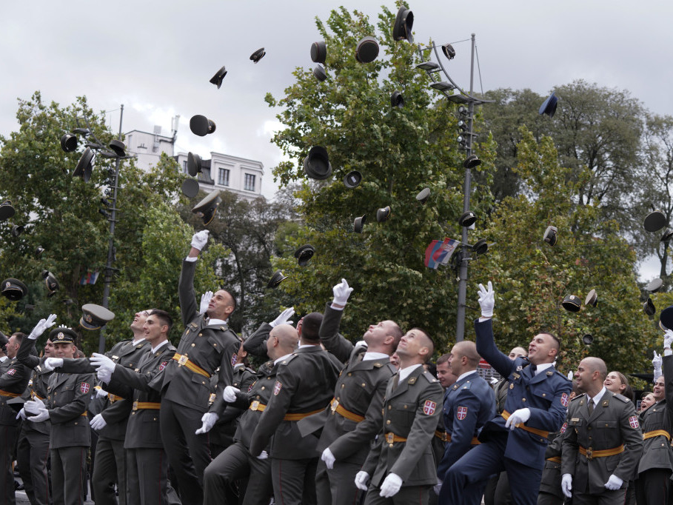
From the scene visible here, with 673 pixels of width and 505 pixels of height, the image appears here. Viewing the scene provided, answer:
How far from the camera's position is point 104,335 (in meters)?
29.6

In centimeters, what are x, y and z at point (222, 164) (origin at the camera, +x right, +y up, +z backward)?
(-1106, 858, -7937)

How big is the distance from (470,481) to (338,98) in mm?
19480

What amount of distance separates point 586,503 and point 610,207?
34304 mm

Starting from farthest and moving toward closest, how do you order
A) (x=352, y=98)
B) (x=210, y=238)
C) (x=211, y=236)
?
(x=211, y=236) → (x=210, y=238) → (x=352, y=98)

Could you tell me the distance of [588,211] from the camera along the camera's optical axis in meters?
29.3

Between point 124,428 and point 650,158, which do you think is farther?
point 650,158

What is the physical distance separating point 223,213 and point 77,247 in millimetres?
18584

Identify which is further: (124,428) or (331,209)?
(331,209)

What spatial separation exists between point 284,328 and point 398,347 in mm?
1657

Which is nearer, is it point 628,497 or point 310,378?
point 310,378

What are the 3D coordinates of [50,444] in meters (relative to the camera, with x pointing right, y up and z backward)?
(-3.42, -2.30, -9.79)

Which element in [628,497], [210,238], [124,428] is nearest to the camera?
[124,428]

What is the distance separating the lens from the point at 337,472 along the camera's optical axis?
6.66 meters

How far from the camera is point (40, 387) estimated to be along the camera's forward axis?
35.5ft

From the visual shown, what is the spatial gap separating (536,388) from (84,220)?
2925 cm

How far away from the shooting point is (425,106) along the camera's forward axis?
2559 centimetres

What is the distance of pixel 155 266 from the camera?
106 feet

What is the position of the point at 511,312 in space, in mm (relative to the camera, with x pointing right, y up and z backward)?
(5536, -1888, -25924)

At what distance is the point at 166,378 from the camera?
819 centimetres

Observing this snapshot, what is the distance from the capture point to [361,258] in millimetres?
24360

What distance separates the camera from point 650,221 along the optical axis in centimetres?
1045

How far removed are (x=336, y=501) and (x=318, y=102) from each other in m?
20.8
